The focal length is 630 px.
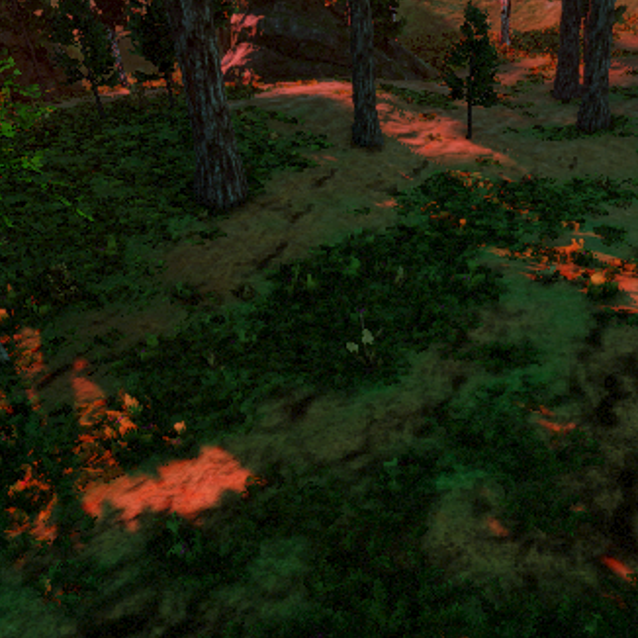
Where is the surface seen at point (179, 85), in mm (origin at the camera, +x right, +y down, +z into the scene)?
(-5898, -9916, 29017)

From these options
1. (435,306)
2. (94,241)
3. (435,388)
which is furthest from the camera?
(94,241)

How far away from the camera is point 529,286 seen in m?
11.6

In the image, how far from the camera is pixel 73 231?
14.3 meters

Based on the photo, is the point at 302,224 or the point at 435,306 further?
the point at 302,224

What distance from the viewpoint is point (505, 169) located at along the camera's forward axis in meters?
18.3

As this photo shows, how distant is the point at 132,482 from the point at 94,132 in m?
12.9

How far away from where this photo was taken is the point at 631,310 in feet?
32.8

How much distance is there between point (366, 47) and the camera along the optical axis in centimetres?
1794

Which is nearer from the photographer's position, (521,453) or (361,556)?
(361,556)

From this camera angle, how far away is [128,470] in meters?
8.61

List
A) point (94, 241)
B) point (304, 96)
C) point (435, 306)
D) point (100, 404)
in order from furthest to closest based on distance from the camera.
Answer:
point (304, 96) → point (94, 241) → point (435, 306) → point (100, 404)

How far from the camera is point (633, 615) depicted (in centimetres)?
502

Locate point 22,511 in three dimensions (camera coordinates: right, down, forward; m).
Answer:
(-3.74, 2.49, 8.11)

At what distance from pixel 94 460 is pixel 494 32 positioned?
34422 millimetres

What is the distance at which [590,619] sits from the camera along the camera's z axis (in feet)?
16.6

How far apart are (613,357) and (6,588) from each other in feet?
27.6

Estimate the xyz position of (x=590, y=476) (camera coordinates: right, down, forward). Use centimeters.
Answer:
(310, 181, 675)

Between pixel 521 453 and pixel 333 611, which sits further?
pixel 521 453

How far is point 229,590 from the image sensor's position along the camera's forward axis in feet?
20.4

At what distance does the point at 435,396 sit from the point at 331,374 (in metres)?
1.79

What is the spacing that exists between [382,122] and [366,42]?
3413 millimetres

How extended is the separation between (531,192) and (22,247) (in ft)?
40.2
